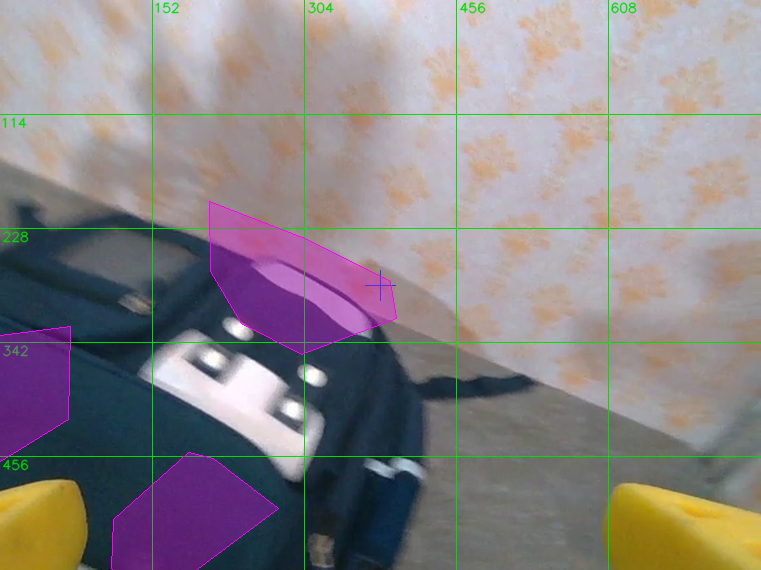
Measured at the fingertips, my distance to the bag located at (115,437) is 21.5cm.
